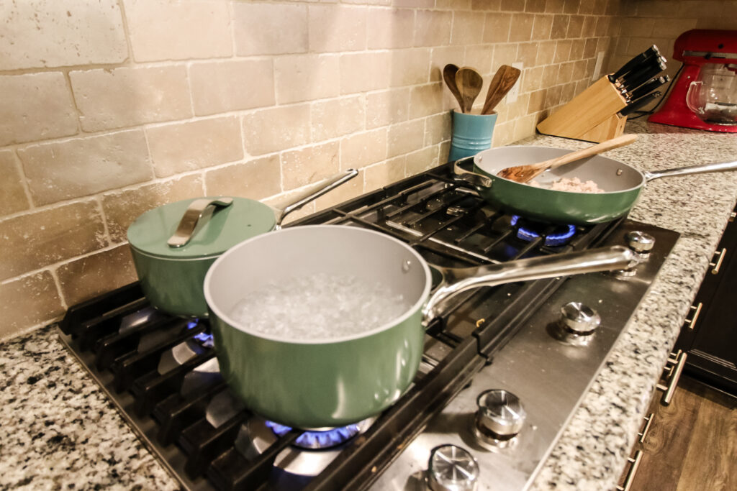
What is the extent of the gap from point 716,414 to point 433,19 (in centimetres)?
172

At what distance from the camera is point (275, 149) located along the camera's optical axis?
808 mm

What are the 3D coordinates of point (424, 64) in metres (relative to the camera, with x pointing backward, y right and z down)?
(-1.06, 0.13, -0.42)

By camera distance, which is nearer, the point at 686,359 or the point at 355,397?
the point at 355,397

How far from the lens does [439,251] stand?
68cm

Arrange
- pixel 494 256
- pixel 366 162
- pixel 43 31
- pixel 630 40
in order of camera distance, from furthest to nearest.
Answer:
pixel 630 40 > pixel 366 162 > pixel 494 256 > pixel 43 31

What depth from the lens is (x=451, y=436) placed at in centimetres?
44

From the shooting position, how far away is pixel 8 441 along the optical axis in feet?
1.42

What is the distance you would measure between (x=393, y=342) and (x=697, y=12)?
7.46ft

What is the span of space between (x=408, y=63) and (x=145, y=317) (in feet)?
2.47

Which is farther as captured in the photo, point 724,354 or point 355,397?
point 724,354

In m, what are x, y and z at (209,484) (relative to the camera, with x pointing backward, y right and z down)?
(-0.38, -0.13, 0.20)

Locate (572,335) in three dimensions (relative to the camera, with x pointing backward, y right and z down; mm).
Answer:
(-581, 260, 114)

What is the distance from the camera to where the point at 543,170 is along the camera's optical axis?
0.90 metres

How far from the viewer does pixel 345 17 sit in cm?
84

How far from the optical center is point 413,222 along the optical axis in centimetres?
86

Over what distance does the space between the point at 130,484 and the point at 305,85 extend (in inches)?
25.7

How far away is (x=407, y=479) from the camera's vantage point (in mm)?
396

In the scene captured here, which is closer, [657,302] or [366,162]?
[657,302]

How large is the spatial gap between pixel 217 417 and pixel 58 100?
0.42m

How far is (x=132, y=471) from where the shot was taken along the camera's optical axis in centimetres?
40

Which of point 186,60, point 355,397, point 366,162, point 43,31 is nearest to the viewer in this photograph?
point 355,397

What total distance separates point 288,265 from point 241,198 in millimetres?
150
